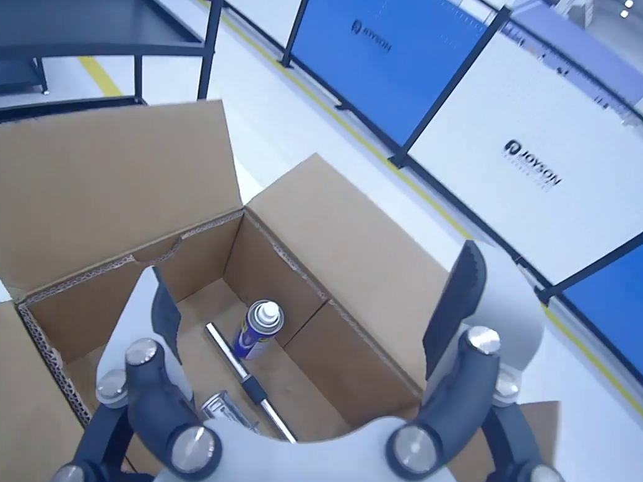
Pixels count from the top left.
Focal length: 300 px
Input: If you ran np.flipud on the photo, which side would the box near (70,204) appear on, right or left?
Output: Left
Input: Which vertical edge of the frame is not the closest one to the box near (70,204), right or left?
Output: Right
